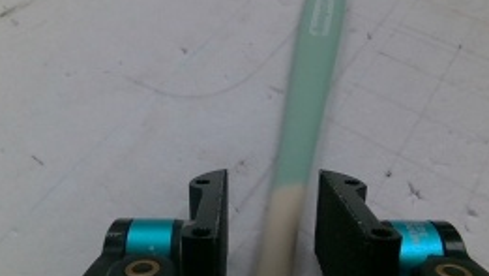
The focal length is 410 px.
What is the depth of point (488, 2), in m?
0.166
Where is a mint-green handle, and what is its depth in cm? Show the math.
Position in the image: (315, 44)
Edges: (292, 76), (328, 84)
Apparent size = √((328 − 292)² + (84 − 76)²) = 37 px
Physical size ≈ 1.3 cm
Depth = focal length × physical size / apparent size = 410 × 1.3 / 37 = 14.4 cm
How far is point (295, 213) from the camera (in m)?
0.117
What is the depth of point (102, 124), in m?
0.135
